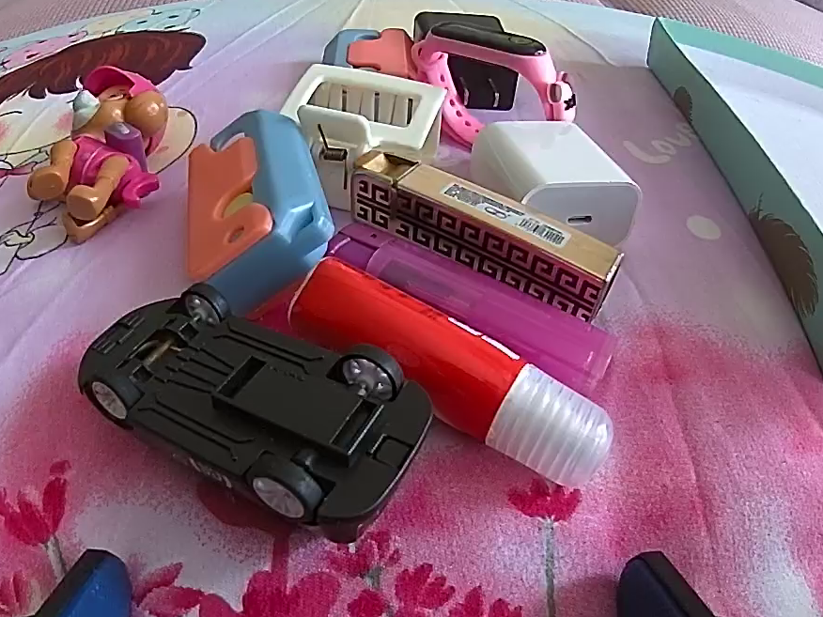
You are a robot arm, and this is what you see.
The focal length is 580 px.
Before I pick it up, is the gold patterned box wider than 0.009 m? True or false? true
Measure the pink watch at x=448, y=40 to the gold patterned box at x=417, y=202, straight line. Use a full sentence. The estimated distance from the gold patterned box at x=417, y=202 to the pink watch at x=448, y=40 is 0.076 m.
